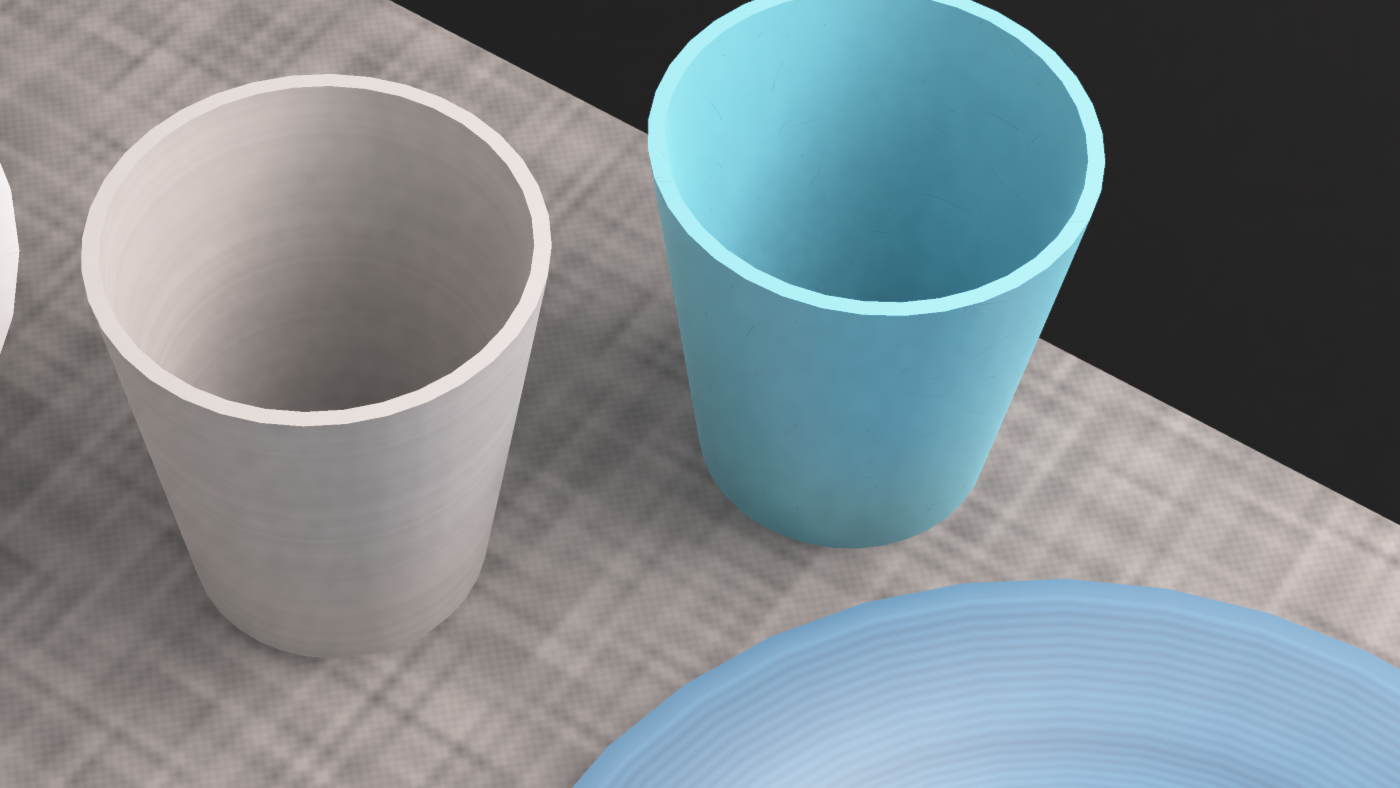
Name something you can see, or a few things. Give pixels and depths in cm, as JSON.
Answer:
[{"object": "cup", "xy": [872, 210], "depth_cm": 64.7}]

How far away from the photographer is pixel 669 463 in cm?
64.8

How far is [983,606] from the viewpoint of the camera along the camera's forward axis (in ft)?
1.994

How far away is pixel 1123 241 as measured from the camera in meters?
1.192

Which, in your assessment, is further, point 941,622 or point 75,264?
point 75,264

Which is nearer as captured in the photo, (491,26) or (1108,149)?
(1108,149)

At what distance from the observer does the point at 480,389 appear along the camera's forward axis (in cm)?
55.6

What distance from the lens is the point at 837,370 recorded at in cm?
58.0

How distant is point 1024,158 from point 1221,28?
495 mm

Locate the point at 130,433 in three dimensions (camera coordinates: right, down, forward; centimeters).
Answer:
(-11.2, 0.8, 64.7)

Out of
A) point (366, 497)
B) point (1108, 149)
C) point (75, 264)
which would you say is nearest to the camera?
point (366, 497)

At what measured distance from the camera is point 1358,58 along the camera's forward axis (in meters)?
1.066

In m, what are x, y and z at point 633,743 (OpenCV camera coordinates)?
(-0.012, 0.062, 0.586)

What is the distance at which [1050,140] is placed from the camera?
0.607 metres

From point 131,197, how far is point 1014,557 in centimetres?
18.4

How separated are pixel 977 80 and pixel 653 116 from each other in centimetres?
6.7

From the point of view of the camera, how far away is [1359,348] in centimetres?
115.7

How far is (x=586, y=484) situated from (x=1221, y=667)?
0.422ft
